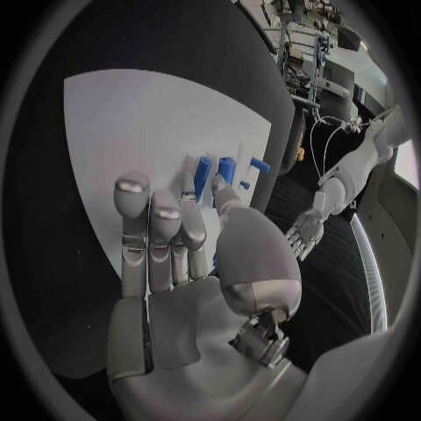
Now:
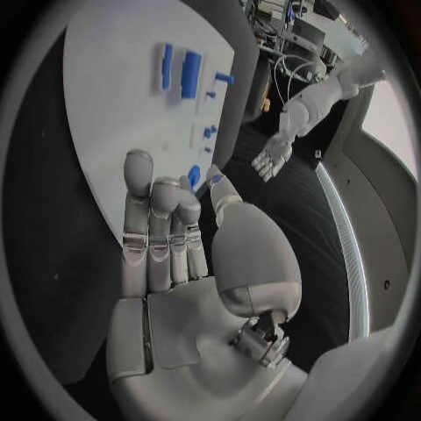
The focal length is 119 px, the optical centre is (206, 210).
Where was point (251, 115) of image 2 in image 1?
[285, 168]
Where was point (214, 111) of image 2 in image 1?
[247, 192]
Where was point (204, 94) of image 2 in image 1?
[238, 183]
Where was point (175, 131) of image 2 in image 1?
[206, 226]
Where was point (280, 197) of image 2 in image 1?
[310, 257]
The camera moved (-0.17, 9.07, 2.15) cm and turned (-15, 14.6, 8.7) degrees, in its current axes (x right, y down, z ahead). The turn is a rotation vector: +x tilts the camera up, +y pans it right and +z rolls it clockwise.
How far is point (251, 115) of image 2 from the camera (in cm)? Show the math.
In image 1: (285, 168)
Lens distortion: too large to triangulate
Depth ~ 124.7 cm
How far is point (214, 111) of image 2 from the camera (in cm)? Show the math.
In image 1: (247, 192)
Lens distortion: too large to triangulate
Depth ~ 29.9 cm
